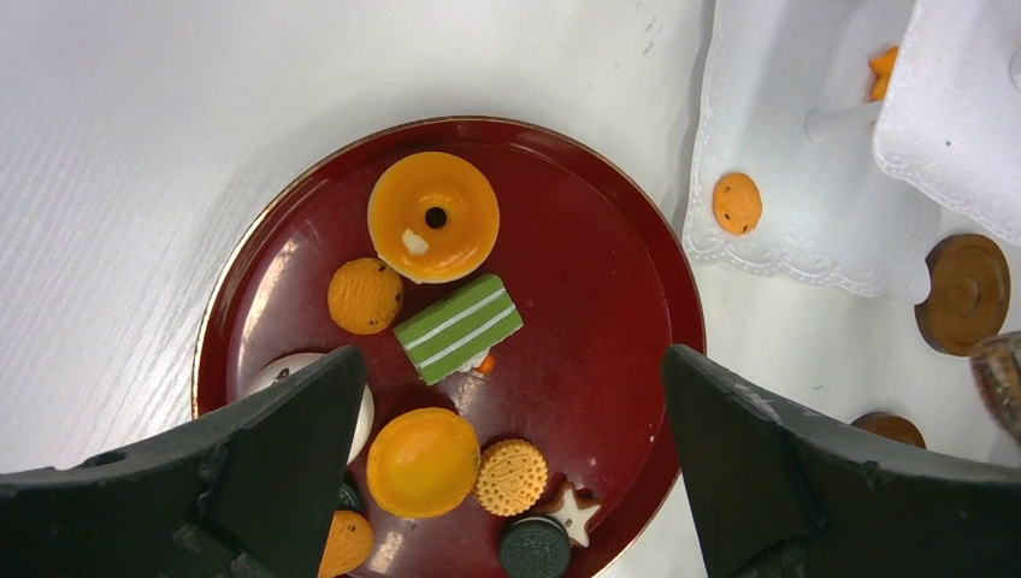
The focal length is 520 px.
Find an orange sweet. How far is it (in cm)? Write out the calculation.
Position in the image: (434, 210)
Endpoints: (367, 217), (499, 217)
Apparent size = 499 − 367 = 132 px
Physical size ≈ 6.9 cm
Depth = focal length × physical size / apparent size = 520 × 6.9 / 132 = 27.2 cm
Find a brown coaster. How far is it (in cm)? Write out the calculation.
Position in the image: (962, 312)
Endpoints: (951, 353), (979, 234)
Apparent size = √((979 − 951)² + (353 − 234)²) = 122 px
Physical size ≈ 10.7 cm
Depth = focal length × physical size / apparent size = 520 × 10.7 / 122 = 45.6 cm
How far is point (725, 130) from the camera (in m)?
0.365
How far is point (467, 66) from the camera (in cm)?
30.9
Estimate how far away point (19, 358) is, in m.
0.249
